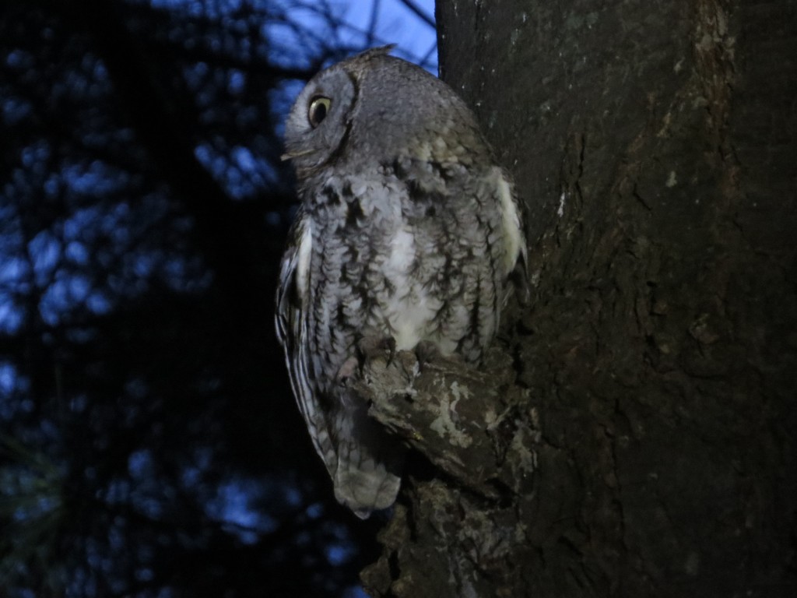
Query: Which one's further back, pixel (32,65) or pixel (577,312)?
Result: Pixel (32,65)
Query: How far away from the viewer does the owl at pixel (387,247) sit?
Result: 52 centimeters
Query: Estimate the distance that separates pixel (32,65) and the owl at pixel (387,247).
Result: 27 centimeters
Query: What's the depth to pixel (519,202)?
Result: 52 centimeters
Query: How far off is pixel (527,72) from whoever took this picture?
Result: 52 centimeters
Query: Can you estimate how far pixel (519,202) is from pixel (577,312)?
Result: 8 centimeters
